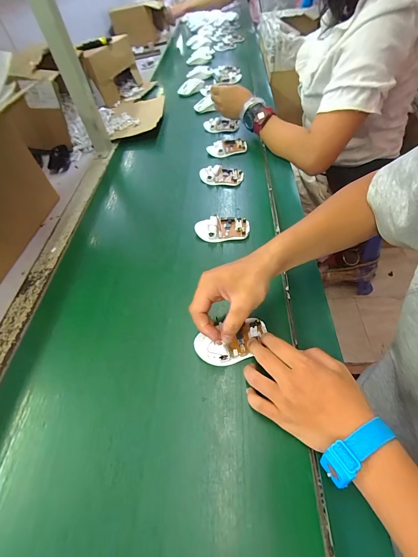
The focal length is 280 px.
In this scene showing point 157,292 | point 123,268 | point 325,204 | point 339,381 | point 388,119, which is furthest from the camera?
point 388,119

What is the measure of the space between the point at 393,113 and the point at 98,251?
0.749m

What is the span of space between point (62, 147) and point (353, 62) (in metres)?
0.737

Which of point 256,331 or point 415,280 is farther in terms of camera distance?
point 256,331

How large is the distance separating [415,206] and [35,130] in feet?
2.866

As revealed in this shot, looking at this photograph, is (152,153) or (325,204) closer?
(325,204)

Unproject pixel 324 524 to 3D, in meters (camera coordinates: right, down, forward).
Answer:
(0.109, 0.232, 0.262)

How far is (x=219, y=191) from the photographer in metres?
0.604

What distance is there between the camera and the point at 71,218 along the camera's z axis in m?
0.600

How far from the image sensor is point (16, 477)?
30.4 cm

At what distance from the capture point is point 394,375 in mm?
406

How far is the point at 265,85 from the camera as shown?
1.003 metres

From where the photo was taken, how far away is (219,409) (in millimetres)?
328

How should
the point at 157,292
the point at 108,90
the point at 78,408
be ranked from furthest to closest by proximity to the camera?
the point at 108,90 → the point at 157,292 → the point at 78,408

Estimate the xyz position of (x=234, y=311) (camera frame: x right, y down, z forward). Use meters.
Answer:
(0.030, 0.038, 0.320)

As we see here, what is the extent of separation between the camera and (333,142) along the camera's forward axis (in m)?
0.563

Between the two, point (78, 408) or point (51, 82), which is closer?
point (78, 408)

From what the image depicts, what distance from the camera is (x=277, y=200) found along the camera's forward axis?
570 millimetres

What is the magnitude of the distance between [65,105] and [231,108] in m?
0.557

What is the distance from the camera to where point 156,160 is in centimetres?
73.1

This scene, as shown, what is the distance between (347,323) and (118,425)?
1100 millimetres

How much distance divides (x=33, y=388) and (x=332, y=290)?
125.9cm

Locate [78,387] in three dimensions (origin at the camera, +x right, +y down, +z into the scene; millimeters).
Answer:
(-174, 146, 372)
